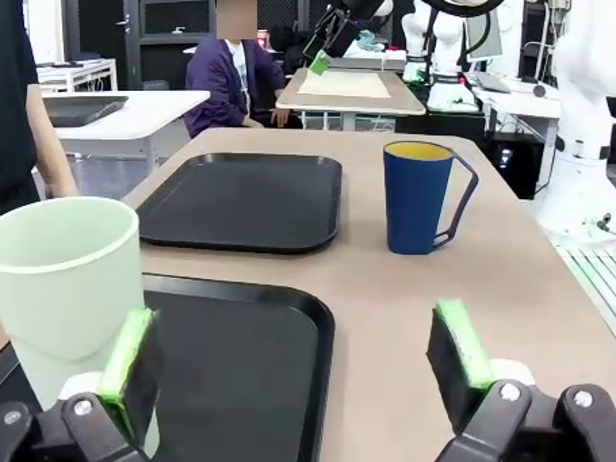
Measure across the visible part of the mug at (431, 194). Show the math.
Actual size ~ 12.3 cm
Edges: (430, 143), (434, 250)
Size in pixels = sqrt((434 - 430)**2 + (250 - 143)**2) = 107 px
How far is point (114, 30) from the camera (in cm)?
468.5
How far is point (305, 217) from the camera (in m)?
0.628
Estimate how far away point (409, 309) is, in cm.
44.3
